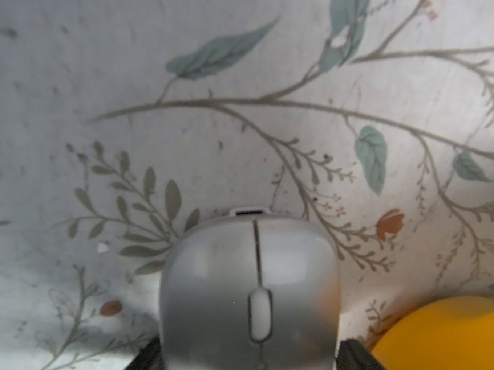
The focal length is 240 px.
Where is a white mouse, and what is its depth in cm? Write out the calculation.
Pixel: (249, 299)
Endpoints: (160, 320), (338, 320)
Apparent size = 338 - 160 = 178 px
Actual size ≈ 6.1 cm
Distance = focal length × actual size / apparent size = 240 × 6.1 / 178 = 8.2 cm
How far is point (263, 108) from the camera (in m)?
0.066
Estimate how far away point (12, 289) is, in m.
0.073
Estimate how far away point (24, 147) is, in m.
0.060
